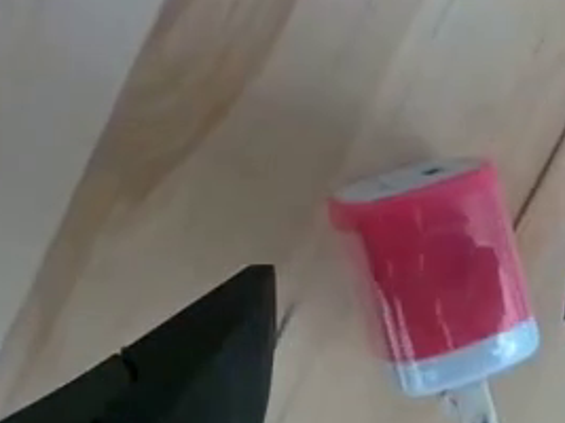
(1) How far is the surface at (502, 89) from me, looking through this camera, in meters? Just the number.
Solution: 0.134
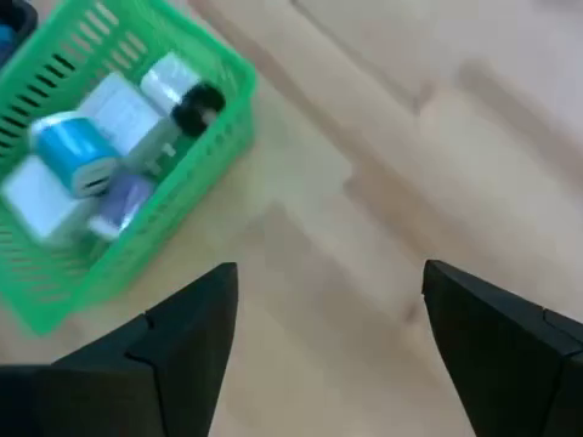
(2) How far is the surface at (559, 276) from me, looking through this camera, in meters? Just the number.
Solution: 0.187
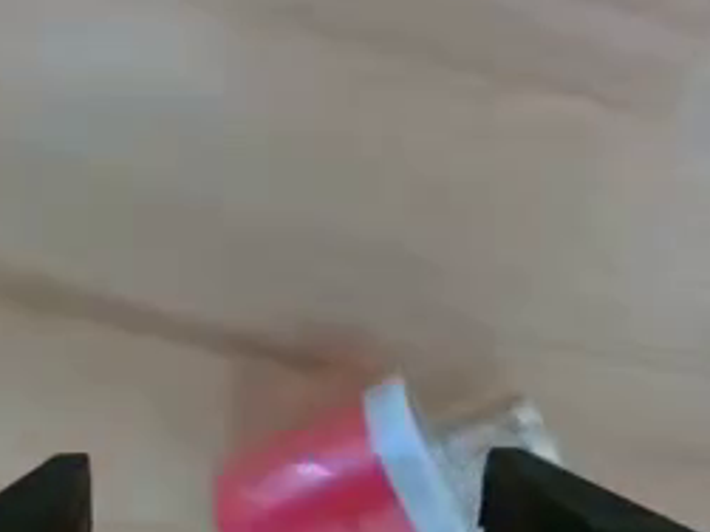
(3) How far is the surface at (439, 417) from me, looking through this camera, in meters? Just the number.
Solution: 0.163
